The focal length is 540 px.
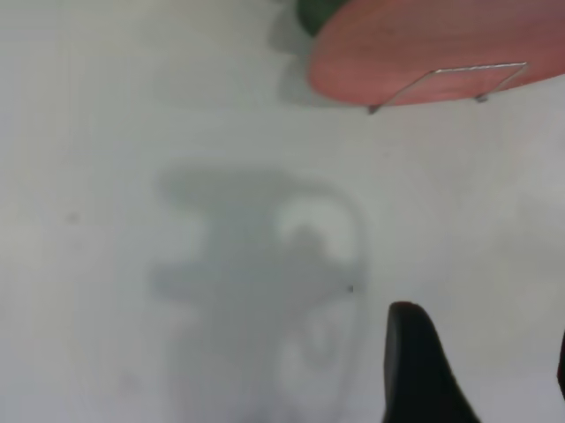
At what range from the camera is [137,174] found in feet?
1.092

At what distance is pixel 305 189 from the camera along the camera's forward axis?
1.093 feet

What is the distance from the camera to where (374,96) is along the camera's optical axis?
0.311 meters

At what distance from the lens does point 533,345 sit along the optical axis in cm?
33.4

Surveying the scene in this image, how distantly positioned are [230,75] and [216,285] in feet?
0.424

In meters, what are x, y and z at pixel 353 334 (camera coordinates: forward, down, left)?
(0.336, 0.072, -0.040)

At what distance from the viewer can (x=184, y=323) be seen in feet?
1.102

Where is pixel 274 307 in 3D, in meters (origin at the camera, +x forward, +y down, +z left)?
(0.336, 0.056, 0.009)

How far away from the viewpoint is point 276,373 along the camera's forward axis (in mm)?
337

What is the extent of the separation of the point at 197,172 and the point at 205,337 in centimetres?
10.3

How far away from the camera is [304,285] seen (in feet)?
1.099

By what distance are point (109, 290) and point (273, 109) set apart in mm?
150

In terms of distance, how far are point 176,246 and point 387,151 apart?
143 mm

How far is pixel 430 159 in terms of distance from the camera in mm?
333

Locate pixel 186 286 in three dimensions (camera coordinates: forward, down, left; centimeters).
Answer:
(33.5, 4.3, 6.3)

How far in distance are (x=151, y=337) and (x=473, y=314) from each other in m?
0.199

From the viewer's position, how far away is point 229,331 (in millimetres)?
336

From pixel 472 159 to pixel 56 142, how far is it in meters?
0.254
